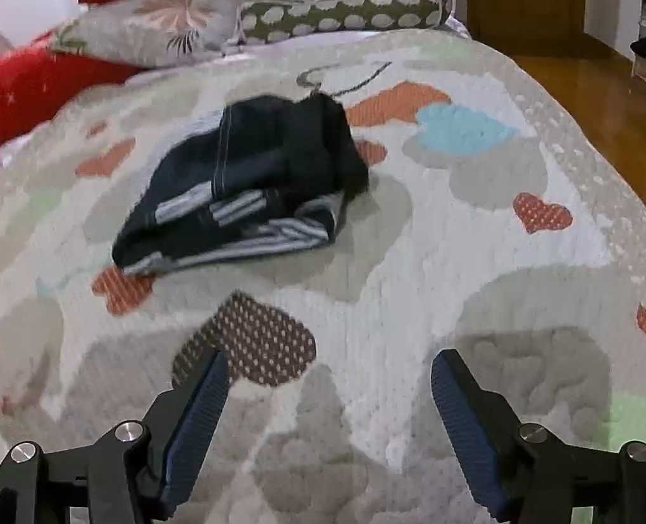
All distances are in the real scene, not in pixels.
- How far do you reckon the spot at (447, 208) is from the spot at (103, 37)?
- about 78.6 centimeters
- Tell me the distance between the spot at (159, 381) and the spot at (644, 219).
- about 36.4 centimeters
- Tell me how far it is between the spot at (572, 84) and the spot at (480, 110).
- about 200.1 centimeters
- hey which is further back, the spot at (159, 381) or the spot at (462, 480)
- the spot at (159, 381)
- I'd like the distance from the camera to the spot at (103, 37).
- about 61.8 centimeters
